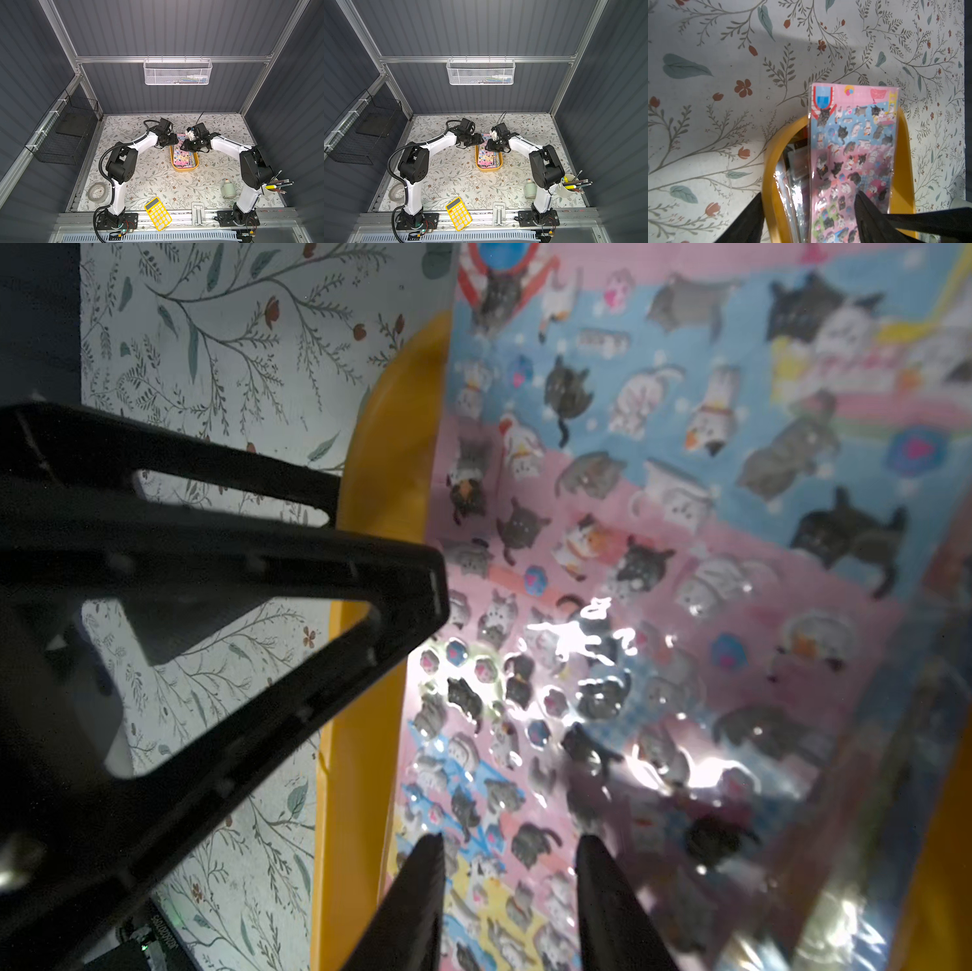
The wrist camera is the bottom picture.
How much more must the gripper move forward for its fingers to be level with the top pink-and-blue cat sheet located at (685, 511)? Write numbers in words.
twelve millimetres
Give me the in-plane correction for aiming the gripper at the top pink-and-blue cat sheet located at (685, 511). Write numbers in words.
right by twenty-nine millimetres, up by sixty-nine millimetres
